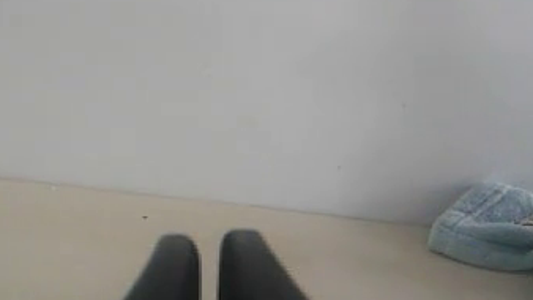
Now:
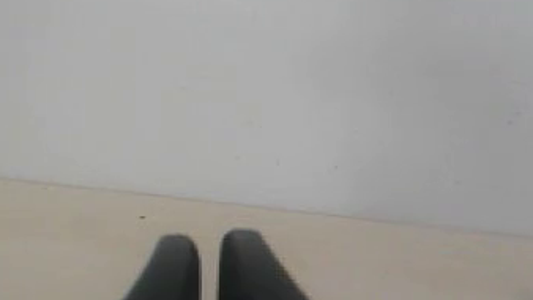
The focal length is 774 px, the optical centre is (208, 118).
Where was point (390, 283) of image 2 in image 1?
[391, 284]
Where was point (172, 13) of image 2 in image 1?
[174, 12]
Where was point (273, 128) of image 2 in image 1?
[274, 128]
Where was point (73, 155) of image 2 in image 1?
[74, 154]
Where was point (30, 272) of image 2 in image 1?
[30, 271]
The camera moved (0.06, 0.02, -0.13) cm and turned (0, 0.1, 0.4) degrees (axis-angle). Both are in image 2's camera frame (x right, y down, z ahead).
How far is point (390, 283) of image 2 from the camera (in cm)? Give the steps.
Match in image 1: (391, 284)
Lens distortion: small
With the camera's turn undone = (391, 284) rotated by (0, -0.1, -0.4) degrees = (391, 283)
Parallax in x = 391 − 390 = 1 px, too small to triangulate
Depth by eye ≈ 62.3 cm
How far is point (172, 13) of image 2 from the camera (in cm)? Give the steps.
Match in image 1: (174, 12)
Lens distortion: small
With the camera's turn undone = (174, 12) rotated by (0, -0.1, -0.4) degrees = (172, 12)
Parallax in y = 12 − 13 = -1 px, too small to triangulate
Depth by eye ≈ 67.3 cm
